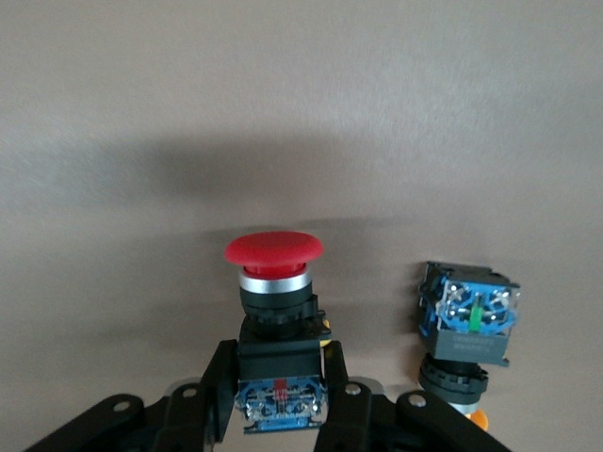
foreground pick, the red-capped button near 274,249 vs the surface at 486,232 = the red-capped button near 274,249
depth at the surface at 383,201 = 0.177 metres
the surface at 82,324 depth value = 0.196 metres
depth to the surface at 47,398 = 0.208 metres
